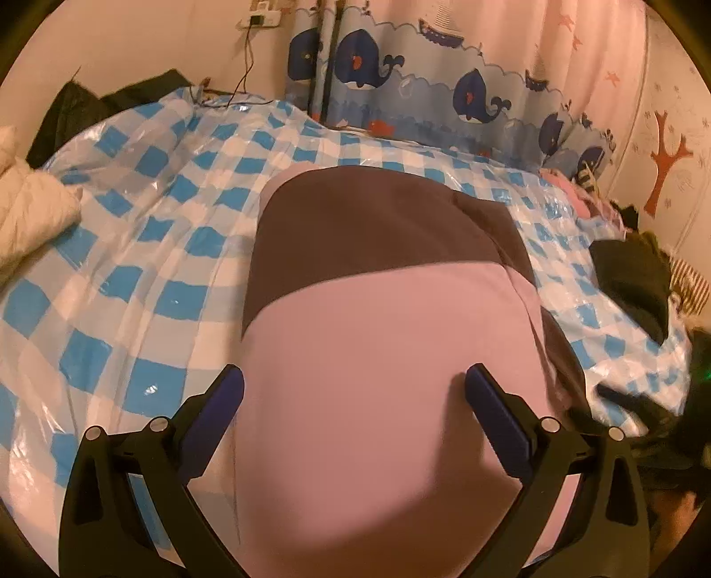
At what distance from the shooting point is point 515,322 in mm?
146

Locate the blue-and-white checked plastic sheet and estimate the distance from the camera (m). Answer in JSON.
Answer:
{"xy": [147, 276], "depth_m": 0.254}

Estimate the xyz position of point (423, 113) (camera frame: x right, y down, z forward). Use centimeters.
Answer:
(26.2, -65.9, 84.1)

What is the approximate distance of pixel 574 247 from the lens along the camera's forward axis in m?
0.637

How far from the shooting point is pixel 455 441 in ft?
0.342

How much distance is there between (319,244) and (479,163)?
2.700ft

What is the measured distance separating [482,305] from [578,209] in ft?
3.459

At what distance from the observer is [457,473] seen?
97mm

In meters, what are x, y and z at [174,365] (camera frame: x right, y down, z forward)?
(-0.171, 0.072, 0.214)

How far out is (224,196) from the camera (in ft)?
1.377

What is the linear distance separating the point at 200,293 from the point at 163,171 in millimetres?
263

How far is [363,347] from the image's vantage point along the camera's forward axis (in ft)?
0.419

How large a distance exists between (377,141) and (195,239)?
570 millimetres

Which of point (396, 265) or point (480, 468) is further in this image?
point (396, 265)

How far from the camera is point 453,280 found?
0.151m

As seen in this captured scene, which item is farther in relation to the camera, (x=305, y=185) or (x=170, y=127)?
(x=170, y=127)

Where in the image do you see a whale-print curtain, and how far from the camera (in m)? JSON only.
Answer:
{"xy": [445, 89], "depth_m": 0.767}

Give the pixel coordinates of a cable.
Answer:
[245, 76]

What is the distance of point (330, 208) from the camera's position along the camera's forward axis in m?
0.193
